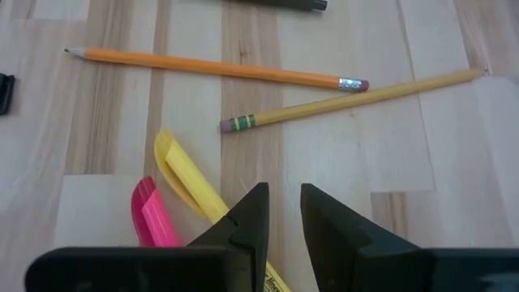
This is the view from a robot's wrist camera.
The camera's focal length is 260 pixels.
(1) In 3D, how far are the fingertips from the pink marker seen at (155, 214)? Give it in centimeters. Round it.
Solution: That's about 7 centimeters.
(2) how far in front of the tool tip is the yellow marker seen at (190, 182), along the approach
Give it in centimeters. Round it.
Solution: Roughly 3 centimeters.
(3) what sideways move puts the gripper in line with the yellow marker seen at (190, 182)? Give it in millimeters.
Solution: Just about 49 millimeters to the left.
